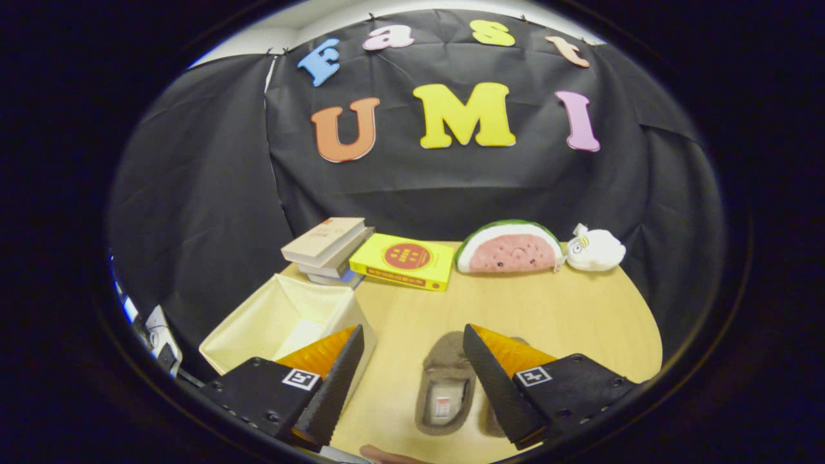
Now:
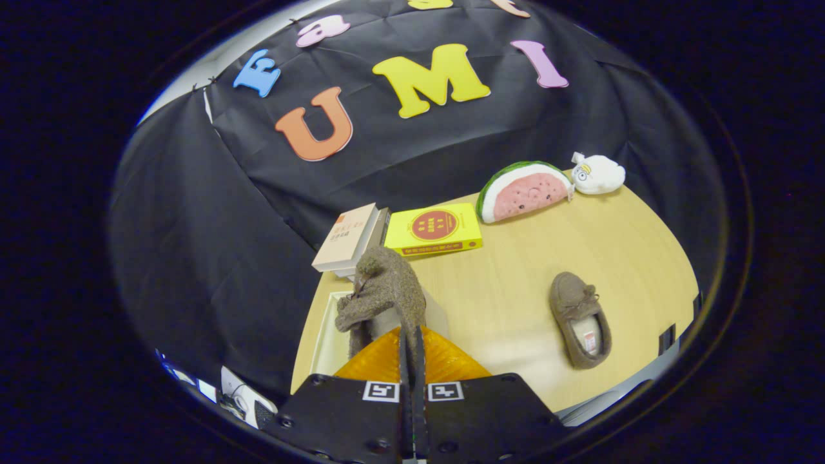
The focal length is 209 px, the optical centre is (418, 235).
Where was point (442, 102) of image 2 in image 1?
[464, 141]
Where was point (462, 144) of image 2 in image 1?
[469, 189]
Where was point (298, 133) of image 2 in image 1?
[327, 130]
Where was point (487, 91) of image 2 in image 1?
[512, 141]
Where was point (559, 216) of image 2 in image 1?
[537, 285]
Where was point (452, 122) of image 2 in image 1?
[466, 164]
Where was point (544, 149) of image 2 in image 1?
[550, 215]
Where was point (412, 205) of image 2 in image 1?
[397, 232]
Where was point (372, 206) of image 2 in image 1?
[360, 220]
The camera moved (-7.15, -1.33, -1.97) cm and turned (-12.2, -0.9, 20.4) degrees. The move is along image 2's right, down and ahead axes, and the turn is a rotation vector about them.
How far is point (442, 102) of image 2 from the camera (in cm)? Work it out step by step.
In image 1: (464, 141)
Lens distortion: too large to triangulate
Depth ≈ 59.2 cm
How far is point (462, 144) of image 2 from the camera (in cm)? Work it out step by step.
In image 1: (469, 189)
Lens distortion: too large to triangulate
Depth ≈ 70.8 cm
